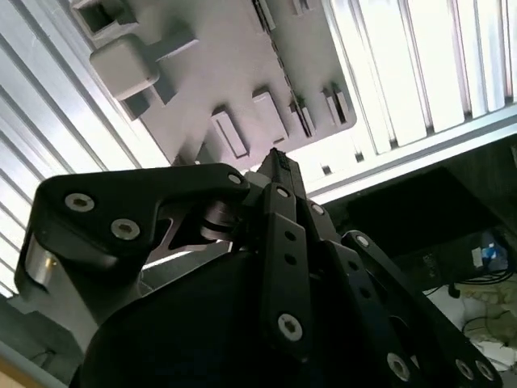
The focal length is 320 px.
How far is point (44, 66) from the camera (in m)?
0.32
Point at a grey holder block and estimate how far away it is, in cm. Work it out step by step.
Pixel: (110, 19)
Opposite edges: (76, 20), (136, 20)
Span in pixels = 136 − 76 = 60 px
Real span ≈ 4.9 cm
Distance from the camera = focal length × real span / span in pixels = 320 × 4.9 / 60 = 26.1 cm
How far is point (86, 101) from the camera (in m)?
0.34
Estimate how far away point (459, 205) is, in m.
1.07
